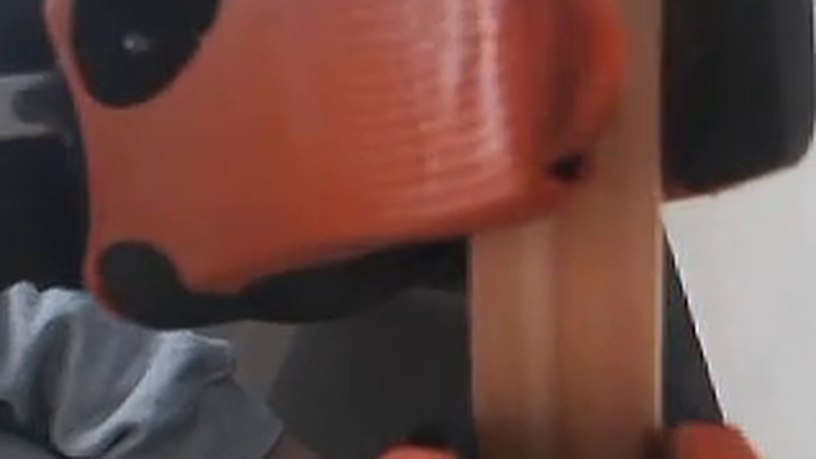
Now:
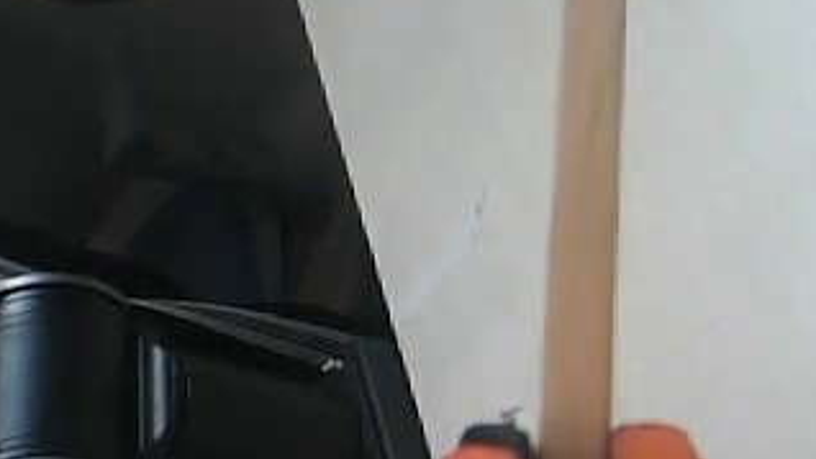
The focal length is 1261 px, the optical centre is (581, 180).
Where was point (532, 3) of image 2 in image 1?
out of view
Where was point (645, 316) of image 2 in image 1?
out of view
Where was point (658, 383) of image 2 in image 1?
out of view
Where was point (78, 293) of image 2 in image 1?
out of view
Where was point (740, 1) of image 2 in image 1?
out of view
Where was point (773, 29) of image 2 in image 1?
out of view
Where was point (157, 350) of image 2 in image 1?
out of view
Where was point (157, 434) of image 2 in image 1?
out of view
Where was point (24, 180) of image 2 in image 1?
out of view
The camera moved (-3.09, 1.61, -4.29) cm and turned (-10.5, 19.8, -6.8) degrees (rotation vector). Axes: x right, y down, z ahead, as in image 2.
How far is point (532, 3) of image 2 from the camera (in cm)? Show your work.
Match in image 1: out of view, so can't triangulate
Depth ≈ 62.1 cm
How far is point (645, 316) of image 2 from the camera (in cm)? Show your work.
Match in image 1: out of view, so can't triangulate
Depth ≈ 48.1 cm
